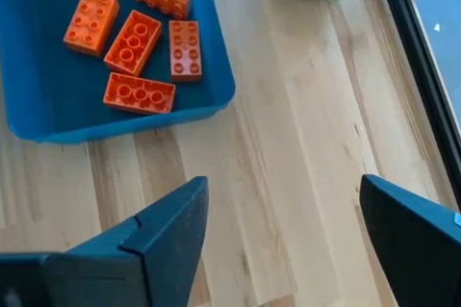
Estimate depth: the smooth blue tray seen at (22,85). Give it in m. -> 0.272
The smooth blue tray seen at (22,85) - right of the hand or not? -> No.
